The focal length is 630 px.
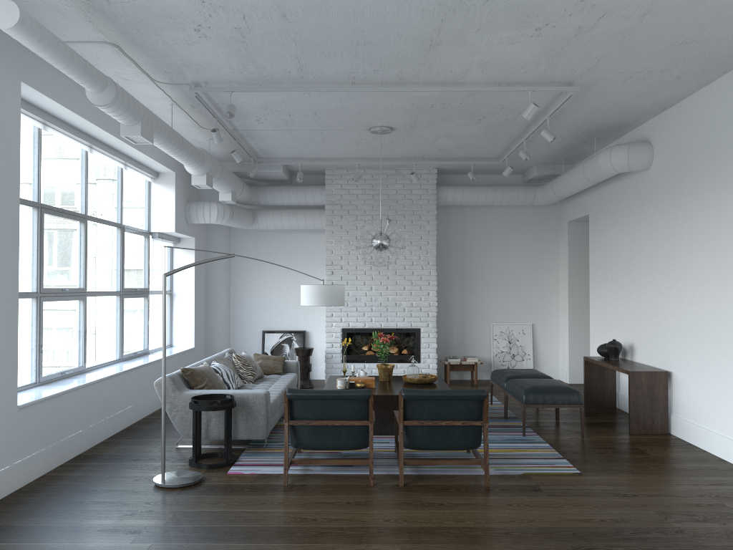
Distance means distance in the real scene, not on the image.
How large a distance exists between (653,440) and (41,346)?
18.5 feet

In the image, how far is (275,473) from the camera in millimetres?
4896

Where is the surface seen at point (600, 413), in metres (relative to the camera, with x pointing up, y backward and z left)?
(-1.59, -7.27, -2.68)

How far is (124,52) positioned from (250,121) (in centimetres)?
209

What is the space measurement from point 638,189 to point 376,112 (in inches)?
120

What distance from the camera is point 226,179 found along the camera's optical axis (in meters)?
7.88

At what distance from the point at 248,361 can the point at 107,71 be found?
3252 millimetres

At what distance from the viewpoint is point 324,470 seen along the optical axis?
4.95 m

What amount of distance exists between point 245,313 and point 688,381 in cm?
639

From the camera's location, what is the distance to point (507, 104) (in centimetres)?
620

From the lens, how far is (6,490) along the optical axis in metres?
4.39

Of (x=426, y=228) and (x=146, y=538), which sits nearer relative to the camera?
(x=146, y=538)

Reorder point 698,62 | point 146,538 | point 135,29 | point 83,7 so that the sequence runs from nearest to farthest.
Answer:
1. point 146,538
2. point 83,7
3. point 135,29
4. point 698,62

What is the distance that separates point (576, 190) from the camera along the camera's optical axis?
8.22m

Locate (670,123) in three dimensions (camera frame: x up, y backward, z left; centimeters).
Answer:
(150, -629, -301)

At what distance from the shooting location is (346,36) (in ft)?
14.8

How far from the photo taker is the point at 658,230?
6.56 meters

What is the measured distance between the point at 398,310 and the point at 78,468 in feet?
17.2

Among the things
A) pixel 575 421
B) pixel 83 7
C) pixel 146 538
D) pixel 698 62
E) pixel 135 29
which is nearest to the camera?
pixel 146 538

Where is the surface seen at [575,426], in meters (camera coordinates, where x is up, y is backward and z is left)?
(-1.57, -6.59, -2.17)

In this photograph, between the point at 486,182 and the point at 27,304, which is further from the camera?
the point at 27,304

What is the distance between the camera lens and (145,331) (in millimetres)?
20484

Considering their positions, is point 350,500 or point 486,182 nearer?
point 350,500
